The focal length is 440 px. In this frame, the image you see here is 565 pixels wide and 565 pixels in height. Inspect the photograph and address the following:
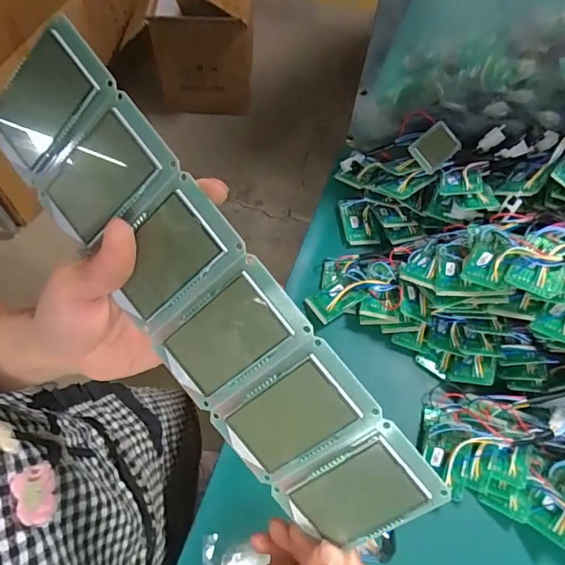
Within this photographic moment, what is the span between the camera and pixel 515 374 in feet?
1.771

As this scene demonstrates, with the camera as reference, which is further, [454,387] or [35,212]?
[35,212]

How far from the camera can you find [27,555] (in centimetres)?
25.2

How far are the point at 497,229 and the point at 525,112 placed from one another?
0.737 ft

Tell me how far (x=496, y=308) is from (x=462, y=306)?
1.48 inches

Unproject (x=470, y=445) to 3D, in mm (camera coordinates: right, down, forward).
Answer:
(207, 180, 494)

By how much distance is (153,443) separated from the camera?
1.830ft

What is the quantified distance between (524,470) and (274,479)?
0.392 metres

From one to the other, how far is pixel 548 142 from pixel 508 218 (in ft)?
0.507

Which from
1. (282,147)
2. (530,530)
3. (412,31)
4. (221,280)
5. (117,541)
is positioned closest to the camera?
(221,280)

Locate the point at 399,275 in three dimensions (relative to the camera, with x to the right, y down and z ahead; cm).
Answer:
(15.0, -1.0, 57.3)

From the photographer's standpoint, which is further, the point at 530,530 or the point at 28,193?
the point at 28,193

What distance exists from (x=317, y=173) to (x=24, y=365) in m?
1.537

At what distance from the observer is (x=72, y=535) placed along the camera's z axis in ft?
0.994

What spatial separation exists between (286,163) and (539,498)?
4.822 feet

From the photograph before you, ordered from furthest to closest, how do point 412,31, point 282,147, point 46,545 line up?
point 282,147, point 412,31, point 46,545

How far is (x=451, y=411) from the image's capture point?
1.747ft

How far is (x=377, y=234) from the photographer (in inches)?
25.49

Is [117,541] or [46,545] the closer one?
[46,545]

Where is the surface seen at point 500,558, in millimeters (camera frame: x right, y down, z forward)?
(237, 301, 492)

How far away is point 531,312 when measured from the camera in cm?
52.0

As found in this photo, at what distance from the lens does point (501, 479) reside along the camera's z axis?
490 mm

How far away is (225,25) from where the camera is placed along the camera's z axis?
1.544m
